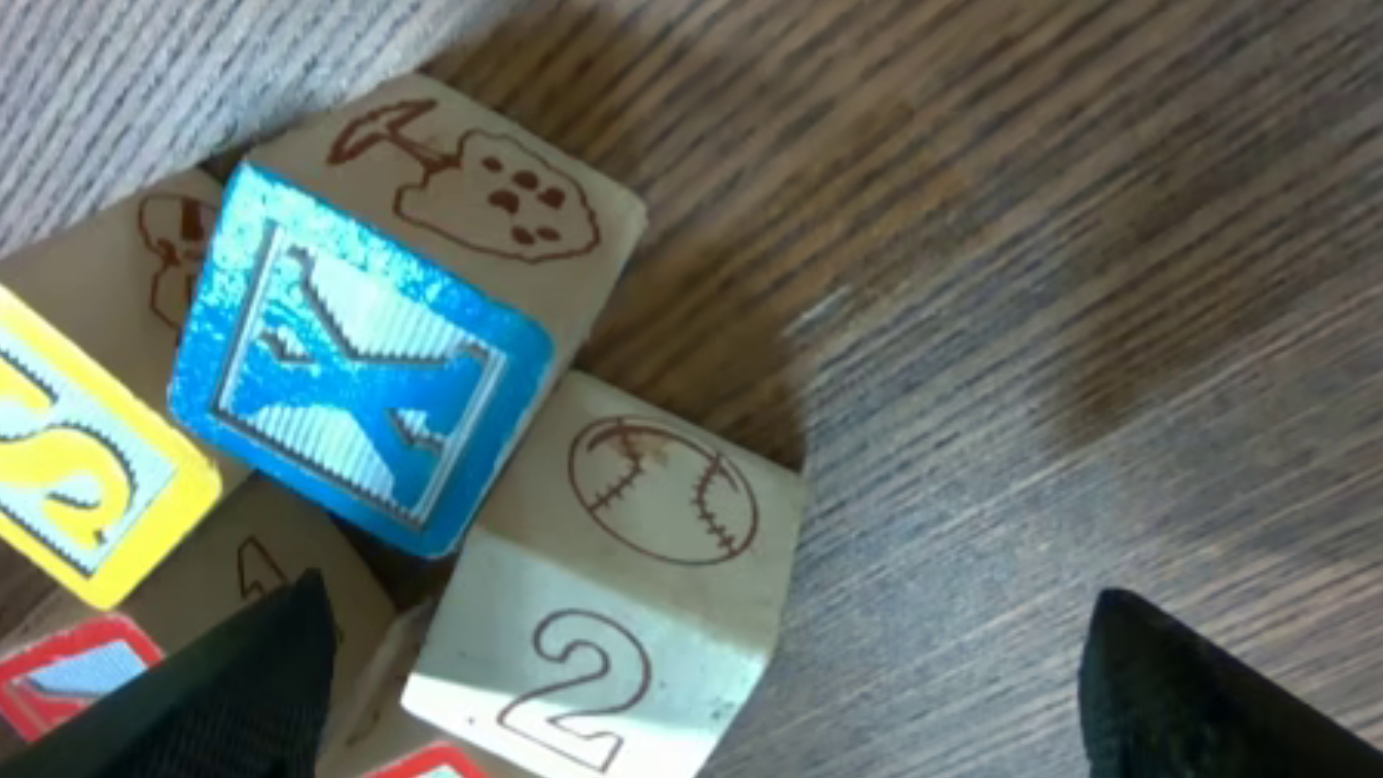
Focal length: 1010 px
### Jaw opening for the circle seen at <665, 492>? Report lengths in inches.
0.8 in

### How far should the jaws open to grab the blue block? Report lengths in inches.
1.2 in

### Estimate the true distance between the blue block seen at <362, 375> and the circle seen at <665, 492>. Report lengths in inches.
1.3 in

